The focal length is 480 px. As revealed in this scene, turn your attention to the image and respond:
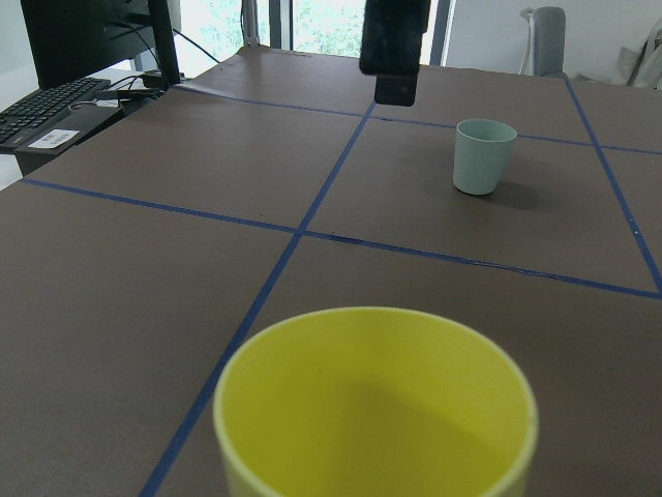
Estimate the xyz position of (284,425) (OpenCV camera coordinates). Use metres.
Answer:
(-0.014, 0.052, 0.143)

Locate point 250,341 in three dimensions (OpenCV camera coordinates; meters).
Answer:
(-0.023, 0.026, 0.137)

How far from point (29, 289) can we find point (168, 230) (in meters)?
0.152

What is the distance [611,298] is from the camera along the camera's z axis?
0.494 metres

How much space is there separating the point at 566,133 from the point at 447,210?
1.266 feet

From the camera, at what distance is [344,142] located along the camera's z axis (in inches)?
30.82

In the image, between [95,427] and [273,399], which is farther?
[95,427]

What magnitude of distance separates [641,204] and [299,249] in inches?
18.83

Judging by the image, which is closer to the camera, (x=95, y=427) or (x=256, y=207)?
(x=95, y=427)

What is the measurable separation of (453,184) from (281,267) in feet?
0.991

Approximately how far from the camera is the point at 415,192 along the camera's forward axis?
0.659 metres

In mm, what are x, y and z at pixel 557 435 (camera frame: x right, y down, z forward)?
(171, 140, 363)

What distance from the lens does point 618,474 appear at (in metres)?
0.339

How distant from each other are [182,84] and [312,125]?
12.89 inches

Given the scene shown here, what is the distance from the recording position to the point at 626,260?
0.549 metres

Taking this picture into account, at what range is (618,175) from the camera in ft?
2.375

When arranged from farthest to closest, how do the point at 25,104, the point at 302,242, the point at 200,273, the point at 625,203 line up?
the point at 25,104 → the point at 625,203 → the point at 302,242 → the point at 200,273

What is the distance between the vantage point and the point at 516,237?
0.577m

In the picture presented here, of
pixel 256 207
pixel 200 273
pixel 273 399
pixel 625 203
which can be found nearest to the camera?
pixel 273 399

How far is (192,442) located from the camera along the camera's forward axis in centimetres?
34.5

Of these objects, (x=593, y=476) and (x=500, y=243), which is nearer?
(x=593, y=476)

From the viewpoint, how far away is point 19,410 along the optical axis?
0.361 m

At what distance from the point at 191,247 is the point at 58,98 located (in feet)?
2.580
